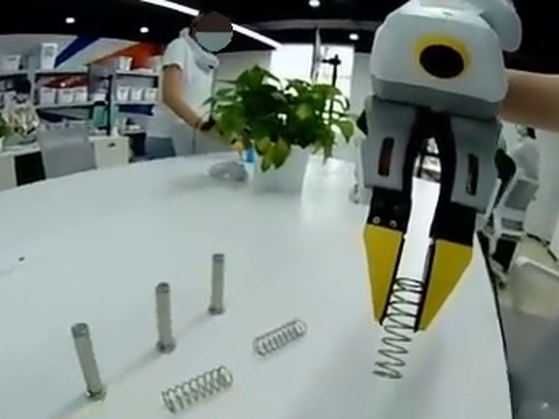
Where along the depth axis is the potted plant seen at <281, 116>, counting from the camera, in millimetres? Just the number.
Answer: 812
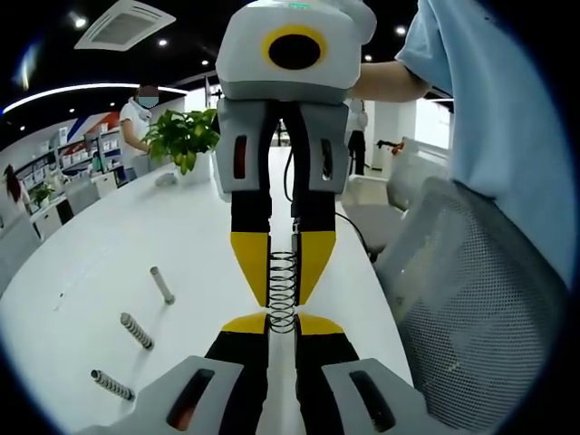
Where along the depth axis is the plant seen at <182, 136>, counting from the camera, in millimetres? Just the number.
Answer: 567
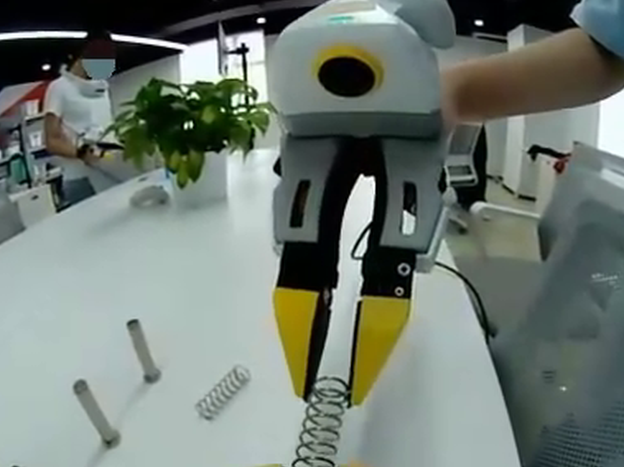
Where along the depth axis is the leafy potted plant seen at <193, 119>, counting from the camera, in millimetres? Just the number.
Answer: 704
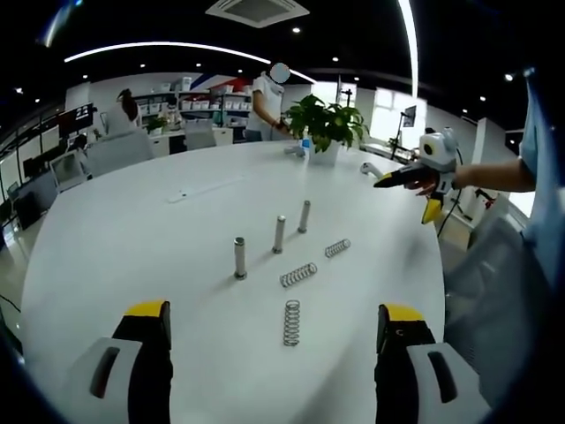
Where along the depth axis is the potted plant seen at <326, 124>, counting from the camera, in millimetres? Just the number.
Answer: 712
